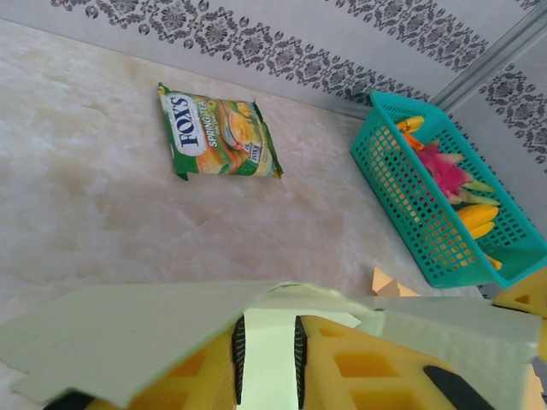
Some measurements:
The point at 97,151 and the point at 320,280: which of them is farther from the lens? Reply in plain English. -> Comparing the point at 320,280 and the point at 97,151, the more distant object is the point at 320,280.
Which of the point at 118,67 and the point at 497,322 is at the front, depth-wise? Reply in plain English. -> Of the point at 118,67 and the point at 497,322, the lower depth value goes to the point at 497,322.
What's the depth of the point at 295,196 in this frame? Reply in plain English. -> From where the picture was taken, the point at 295,196 is about 18.3in away.
